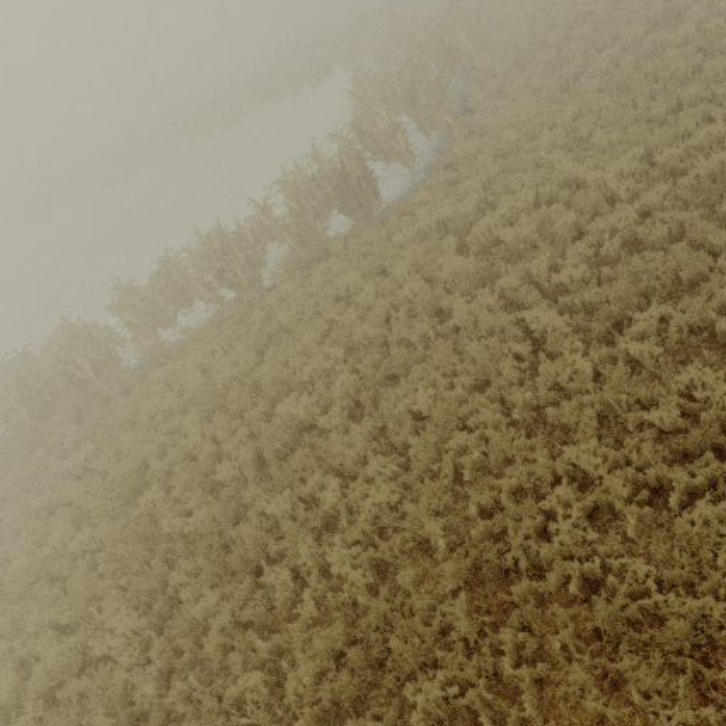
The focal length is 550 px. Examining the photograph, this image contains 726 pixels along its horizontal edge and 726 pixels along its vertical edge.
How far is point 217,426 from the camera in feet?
36.7

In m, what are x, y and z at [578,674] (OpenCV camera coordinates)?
(2.11, 3.05, 5.96)

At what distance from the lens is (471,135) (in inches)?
604

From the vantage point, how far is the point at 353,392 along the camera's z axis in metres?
10.3

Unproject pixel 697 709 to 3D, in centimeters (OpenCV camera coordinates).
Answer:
(310, 320, 573)

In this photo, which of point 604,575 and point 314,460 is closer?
point 604,575

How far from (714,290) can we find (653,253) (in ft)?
4.11

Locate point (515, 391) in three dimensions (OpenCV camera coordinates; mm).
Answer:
(2366, 393, 8897)

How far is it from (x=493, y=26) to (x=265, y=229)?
40.8 ft

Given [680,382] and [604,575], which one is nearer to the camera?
[604,575]

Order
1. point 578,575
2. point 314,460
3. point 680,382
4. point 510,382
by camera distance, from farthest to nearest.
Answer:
point 314,460
point 510,382
point 680,382
point 578,575

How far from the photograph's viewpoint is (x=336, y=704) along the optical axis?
724cm

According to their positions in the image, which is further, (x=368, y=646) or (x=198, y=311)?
(x=198, y=311)

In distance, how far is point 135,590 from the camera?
30.8 ft

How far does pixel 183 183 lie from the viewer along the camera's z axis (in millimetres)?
31165

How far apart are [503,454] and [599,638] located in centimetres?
256

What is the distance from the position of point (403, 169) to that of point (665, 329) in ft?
34.6

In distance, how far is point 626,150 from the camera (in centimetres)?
1134

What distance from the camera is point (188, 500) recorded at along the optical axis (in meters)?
10.8

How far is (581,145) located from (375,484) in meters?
9.46

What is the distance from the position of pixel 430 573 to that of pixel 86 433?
10.3 meters

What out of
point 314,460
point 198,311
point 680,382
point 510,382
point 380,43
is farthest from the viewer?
point 380,43

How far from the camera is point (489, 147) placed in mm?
13794
